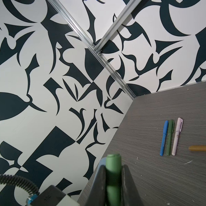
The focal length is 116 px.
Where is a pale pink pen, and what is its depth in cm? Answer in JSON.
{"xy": [177, 136], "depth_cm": 39.7}
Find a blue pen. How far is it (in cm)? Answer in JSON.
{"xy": [163, 138], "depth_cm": 43.3}
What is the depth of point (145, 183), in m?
0.379
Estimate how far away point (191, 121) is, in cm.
40.6
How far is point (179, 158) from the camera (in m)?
0.356
